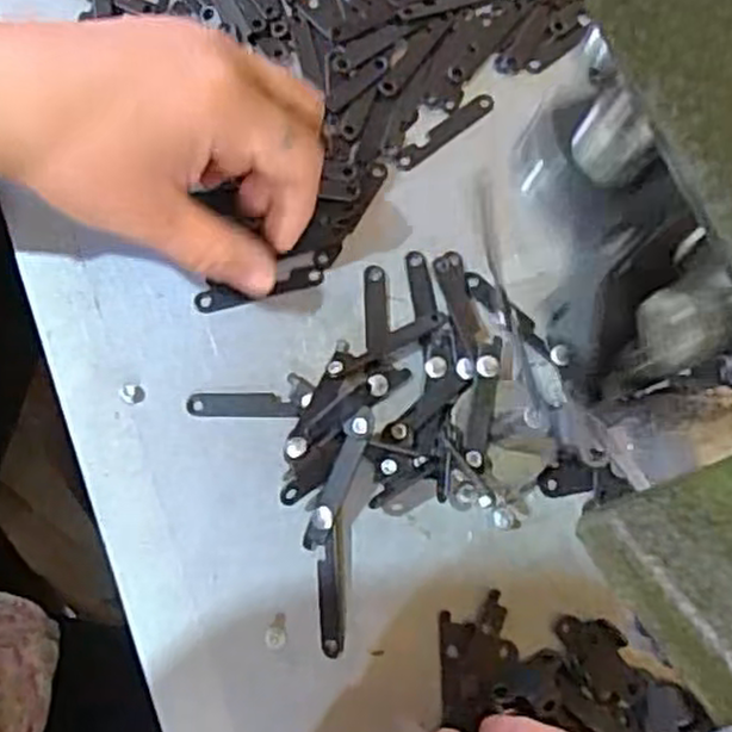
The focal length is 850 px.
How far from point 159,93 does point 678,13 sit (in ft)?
0.65

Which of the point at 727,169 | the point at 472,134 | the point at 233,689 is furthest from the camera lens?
the point at 472,134

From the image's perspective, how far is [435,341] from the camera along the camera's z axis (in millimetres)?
337

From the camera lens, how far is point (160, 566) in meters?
0.31

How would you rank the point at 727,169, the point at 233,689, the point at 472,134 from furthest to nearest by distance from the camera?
the point at 472,134, the point at 233,689, the point at 727,169

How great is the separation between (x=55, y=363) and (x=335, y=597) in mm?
140

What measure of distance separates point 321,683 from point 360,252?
165mm

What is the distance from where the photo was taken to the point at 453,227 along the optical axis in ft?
1.16

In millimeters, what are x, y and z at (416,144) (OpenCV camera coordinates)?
(20, -94, 358)

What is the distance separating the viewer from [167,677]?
304mm

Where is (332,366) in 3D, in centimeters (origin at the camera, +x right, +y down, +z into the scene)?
(-1.4, 0.0, 32.6)

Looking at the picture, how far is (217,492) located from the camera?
1.057 feet

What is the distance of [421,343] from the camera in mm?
337

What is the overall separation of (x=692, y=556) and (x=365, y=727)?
194 millimetres

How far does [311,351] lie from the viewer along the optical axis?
33.2 cm

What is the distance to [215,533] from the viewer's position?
1.044 ft

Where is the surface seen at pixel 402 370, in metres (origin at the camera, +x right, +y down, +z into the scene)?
(0.013, 0.001, 0.335)

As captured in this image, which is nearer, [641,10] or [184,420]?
[641,10]

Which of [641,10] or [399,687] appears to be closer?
[641,10]

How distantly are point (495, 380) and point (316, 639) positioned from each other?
0.12m

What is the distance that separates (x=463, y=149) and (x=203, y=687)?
0.24m

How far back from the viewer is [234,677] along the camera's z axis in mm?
307

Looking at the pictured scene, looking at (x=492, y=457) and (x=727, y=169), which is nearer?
(x=727, y=169)
